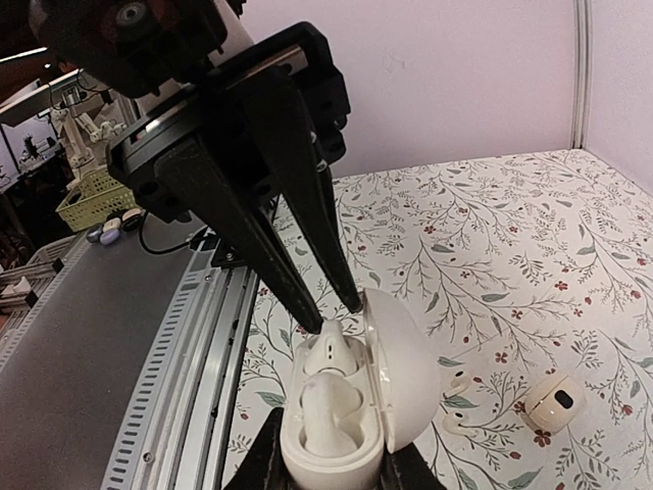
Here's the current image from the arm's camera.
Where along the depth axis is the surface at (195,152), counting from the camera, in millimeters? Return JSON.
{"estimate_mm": 106}

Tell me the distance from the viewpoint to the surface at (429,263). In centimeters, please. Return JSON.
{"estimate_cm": 43.4}

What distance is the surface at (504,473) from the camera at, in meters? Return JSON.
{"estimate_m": 0.208}

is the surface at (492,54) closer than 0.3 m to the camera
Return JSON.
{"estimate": false}

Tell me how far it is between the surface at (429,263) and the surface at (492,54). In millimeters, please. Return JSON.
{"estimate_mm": 500}

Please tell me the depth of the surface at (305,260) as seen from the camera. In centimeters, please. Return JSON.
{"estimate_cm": 48.8}

